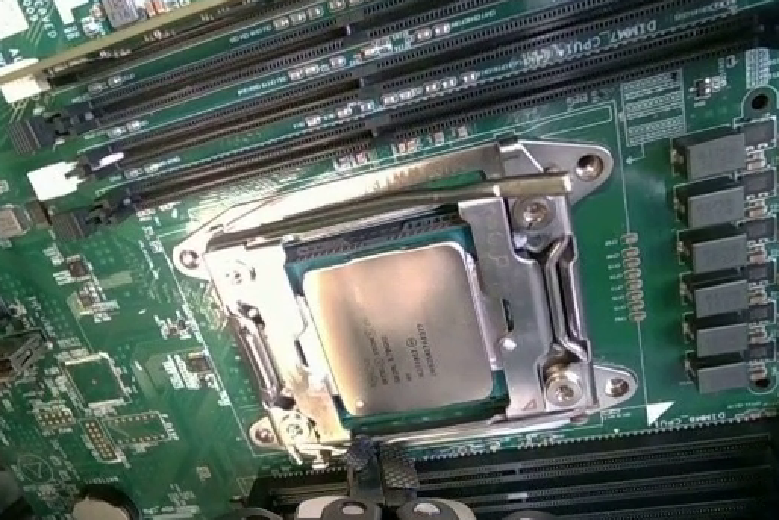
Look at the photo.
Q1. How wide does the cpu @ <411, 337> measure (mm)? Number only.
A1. 38

